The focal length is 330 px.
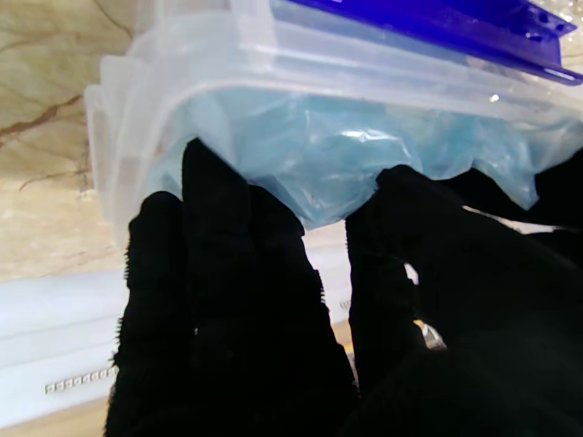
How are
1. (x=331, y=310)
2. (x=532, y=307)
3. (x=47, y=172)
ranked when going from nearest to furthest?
(x=532, y=307)
(x=47, y=172)
(x=331, y=310)

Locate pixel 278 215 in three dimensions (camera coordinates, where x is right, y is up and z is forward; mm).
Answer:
(-4, 1, 97)

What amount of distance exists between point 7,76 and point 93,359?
0.31 m

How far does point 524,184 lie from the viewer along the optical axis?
13.9 centimetres

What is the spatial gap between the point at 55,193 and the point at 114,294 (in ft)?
0.66

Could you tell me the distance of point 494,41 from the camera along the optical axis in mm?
116

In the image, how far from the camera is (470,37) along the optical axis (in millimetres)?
109

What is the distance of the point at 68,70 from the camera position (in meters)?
0.13

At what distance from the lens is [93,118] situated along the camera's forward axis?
153mm

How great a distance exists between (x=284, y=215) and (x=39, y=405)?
359mm

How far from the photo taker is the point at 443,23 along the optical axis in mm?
103

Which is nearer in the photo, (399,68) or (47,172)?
(399,68)

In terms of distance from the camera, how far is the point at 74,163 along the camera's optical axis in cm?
18.2

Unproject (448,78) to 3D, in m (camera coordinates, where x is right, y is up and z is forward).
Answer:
(0.049, 0.043, 0.100)

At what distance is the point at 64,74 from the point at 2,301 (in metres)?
0.30

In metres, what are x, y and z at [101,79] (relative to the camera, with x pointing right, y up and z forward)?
(-0.075, 0.055, 0.134)

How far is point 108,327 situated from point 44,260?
0.11 meters

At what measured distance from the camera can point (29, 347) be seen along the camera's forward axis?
322mm

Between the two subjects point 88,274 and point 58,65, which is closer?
point 58,65

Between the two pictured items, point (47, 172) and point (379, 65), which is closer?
point (379, 65)

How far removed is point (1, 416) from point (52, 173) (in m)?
0.26

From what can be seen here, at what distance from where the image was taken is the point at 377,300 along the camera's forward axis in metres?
0.11

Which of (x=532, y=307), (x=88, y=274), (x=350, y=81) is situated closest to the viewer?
(x=532, y=307)
